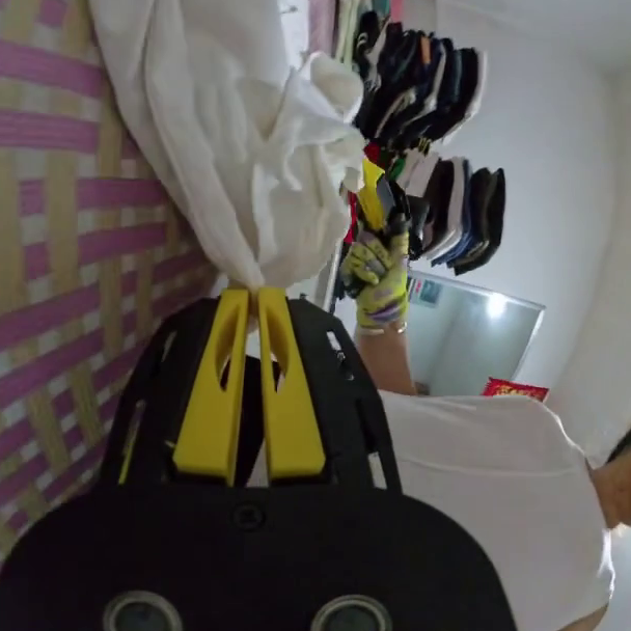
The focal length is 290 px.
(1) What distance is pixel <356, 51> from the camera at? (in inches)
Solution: about 29.5 in
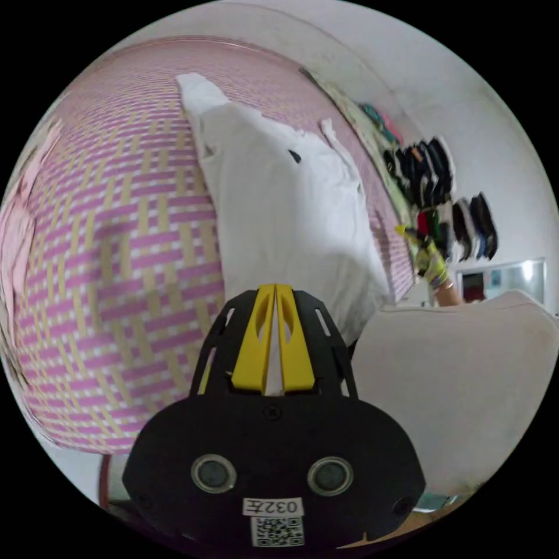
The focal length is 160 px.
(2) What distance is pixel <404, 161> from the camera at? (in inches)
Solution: about 28.8 in
